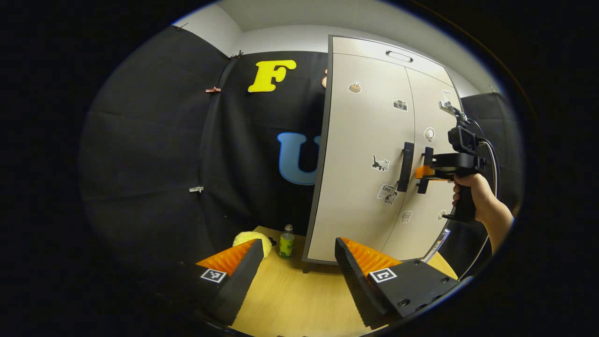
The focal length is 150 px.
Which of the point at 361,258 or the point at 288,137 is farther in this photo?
the point at 288,137

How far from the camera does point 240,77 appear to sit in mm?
751

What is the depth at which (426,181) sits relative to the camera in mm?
292

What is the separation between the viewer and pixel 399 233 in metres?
0.361

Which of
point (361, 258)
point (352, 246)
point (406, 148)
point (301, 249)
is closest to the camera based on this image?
point (361, 258)

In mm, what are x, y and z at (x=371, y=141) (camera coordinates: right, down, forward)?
(193, -88, 354)

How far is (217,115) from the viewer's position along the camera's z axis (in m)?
0.766

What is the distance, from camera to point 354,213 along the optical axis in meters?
0.390

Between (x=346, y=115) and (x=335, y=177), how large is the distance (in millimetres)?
189

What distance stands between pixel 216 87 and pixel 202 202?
2.832ft

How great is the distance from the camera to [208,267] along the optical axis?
0.236 feet

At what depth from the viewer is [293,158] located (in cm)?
79.9

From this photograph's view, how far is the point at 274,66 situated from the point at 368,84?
72.3 cm

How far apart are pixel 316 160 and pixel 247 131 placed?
43.2 centimetres

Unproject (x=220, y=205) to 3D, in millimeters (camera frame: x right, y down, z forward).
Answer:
(-514, 262, 866)

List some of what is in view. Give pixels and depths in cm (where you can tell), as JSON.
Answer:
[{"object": "small green-labelled bottle", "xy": [287, 241], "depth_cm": 55.9}, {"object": "wooden desk", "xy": [290, 300]}, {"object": "shoe cabinet", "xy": [369, 154], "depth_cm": 36.0}]

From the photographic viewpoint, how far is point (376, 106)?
33.7 cm

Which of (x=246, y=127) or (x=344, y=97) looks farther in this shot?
(x=246, y=127)
